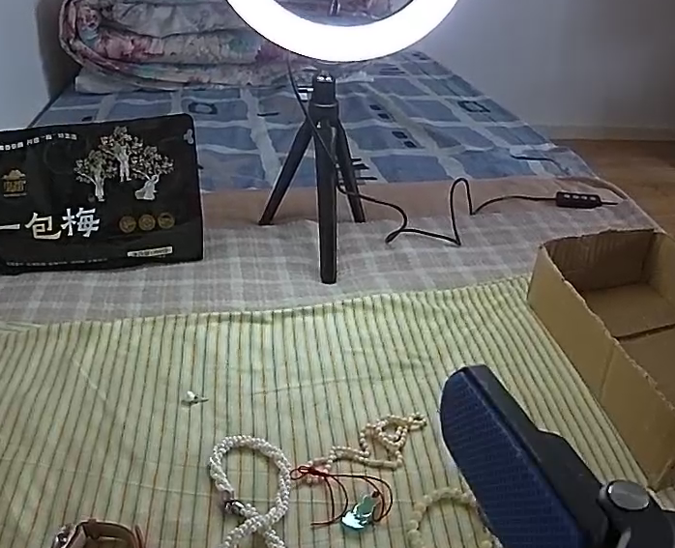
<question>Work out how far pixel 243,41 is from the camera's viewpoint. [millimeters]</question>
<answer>1224 millimeters.</answer>
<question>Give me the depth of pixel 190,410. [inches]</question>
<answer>16.7 inches.</answer>
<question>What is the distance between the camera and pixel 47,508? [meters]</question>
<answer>0.327 meters.</answer>
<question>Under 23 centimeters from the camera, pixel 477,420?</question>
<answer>Yes.</answer>
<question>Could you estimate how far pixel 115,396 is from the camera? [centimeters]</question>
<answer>42.3 centimeters.</answer>
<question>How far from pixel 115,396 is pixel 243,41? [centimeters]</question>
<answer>100.4 centimeters.</answer>
